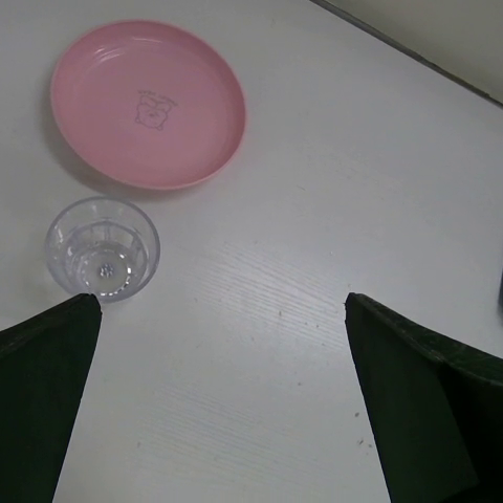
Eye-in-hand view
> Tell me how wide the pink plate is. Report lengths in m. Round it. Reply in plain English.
About 0.20 m, judging by the image.
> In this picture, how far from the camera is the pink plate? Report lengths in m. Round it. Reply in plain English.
Its depth is about 0.44 m.
